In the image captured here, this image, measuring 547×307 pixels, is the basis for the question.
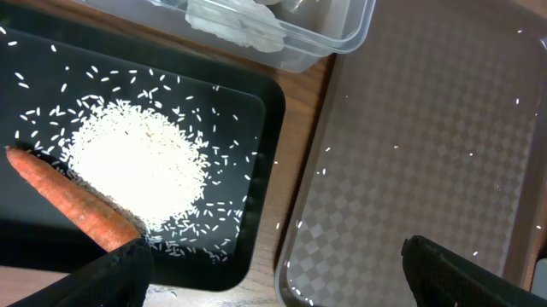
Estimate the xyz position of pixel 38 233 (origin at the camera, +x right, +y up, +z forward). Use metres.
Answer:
(-0.202, -0.068, 0.234)

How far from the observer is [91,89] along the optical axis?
0.801 ft

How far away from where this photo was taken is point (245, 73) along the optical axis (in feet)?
0.796

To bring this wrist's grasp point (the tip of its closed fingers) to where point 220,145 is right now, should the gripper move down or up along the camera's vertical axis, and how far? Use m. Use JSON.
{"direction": "up", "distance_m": 0.042}

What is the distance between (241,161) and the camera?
27.2 centimetres

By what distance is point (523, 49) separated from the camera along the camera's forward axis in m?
0.347

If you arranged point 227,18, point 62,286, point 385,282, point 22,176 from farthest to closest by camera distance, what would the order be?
point 385,282, point 22,176, point 227,18, point 62,286

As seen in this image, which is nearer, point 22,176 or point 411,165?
point 22,176

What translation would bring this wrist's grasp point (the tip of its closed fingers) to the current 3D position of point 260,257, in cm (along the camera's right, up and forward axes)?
(-1.5, -7.0, 18.3)

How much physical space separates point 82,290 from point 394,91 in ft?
1.044

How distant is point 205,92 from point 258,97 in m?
0.051

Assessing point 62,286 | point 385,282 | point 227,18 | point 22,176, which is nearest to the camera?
point 62,286

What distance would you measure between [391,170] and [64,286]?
301 mm

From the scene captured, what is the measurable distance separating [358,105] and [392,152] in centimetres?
6.5

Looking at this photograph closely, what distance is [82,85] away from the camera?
0.796 feet

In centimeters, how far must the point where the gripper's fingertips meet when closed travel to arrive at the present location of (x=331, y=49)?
15.1

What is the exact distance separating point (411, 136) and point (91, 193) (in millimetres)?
327

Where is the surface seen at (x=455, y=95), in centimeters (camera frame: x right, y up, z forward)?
(21.3, 6.9, 32.6)

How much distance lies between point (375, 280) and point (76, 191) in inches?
11.98

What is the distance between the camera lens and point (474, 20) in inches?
13.07

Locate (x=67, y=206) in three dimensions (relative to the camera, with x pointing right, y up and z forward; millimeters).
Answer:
(-168, -42, 220)

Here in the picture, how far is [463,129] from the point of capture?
0.328 meters

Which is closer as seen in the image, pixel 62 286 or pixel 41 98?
pixel 62 286

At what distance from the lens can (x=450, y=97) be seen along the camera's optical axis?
32.4 centimetres

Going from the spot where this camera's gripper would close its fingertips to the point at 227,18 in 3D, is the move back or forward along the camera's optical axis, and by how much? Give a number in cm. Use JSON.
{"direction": "forward", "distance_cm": 10.6}

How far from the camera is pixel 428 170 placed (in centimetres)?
31.7
